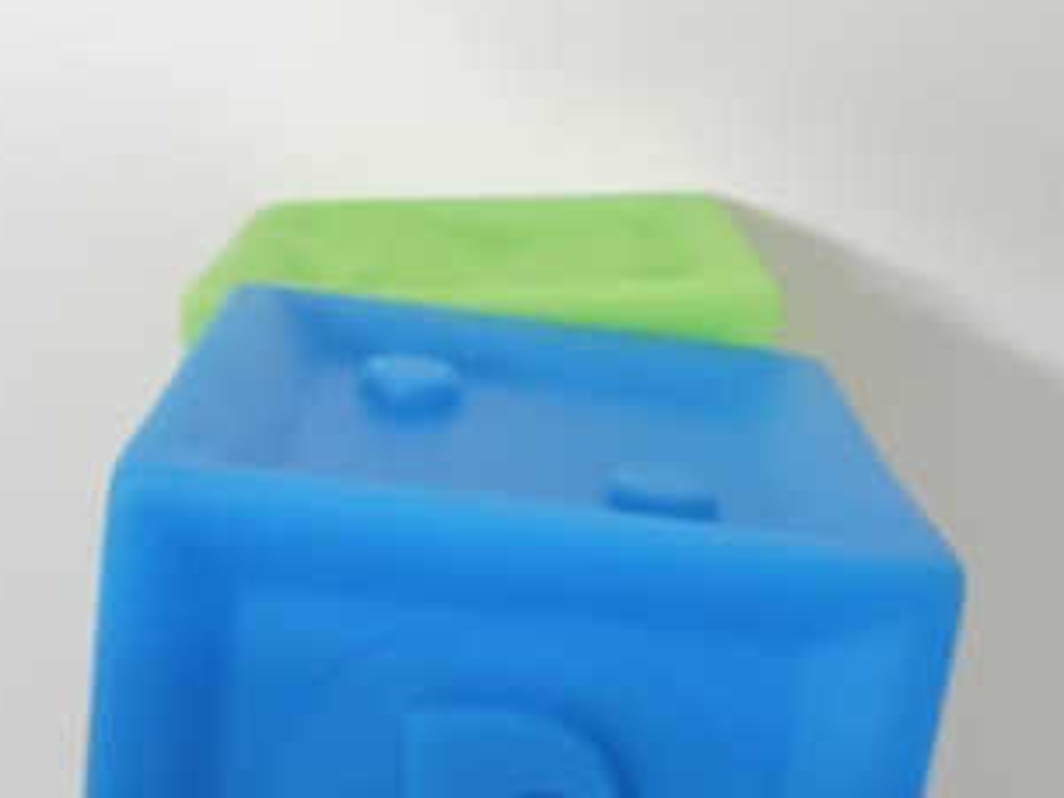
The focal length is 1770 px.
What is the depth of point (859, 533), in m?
0.11
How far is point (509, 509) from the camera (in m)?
0.11
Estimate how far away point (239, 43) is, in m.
0.20
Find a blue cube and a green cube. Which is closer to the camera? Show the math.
Blue cube: pixel (526, 645), depth ≈ 11.2 cm
Green cube: pixel (502, 267), depth ≈ 17.3 cm
Depths: 11.2 < 17.3
Answer: blue cube
